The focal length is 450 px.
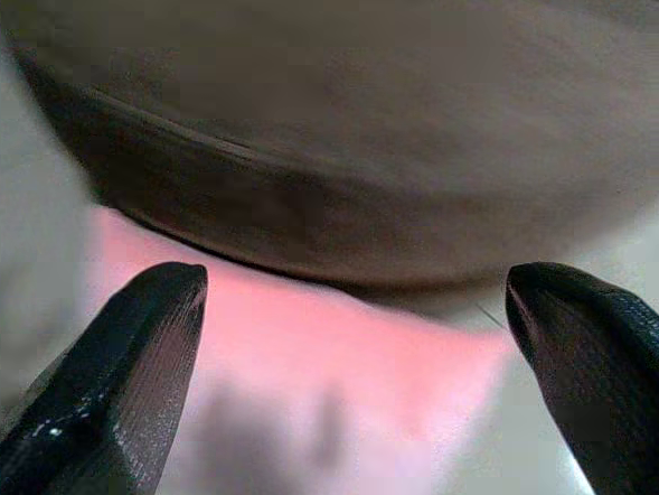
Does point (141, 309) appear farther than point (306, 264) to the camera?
No

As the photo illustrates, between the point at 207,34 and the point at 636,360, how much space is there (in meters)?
0.277

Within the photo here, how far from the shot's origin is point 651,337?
67mm

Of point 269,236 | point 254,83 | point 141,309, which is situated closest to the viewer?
point 141,309

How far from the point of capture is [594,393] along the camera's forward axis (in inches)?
2.95

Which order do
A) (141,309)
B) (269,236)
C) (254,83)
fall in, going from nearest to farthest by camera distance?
1. (141,309)
2. (254,83)
3. (269,236)

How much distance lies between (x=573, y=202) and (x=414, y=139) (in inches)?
5.32

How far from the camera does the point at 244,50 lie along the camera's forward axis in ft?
0.876

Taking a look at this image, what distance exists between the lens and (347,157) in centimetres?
26.9

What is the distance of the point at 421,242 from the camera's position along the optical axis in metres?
0.331

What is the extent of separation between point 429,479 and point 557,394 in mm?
336

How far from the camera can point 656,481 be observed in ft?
0.211

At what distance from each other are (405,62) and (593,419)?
0.239m

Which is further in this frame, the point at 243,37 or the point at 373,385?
the point at 373,385

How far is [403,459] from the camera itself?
367 mm

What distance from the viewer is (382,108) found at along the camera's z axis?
0.871 ft

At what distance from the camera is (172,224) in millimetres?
360

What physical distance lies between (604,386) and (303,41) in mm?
251

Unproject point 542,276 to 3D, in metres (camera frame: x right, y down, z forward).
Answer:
(0.042, 0.006, 0.091)

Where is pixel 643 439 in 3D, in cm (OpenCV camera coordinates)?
(4.4, 2.7, 6.5)

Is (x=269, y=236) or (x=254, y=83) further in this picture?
(x=269, y=236)

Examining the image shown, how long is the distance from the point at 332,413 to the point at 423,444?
0.077 metres

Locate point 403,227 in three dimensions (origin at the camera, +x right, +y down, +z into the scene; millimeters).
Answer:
(50, -13, 313)
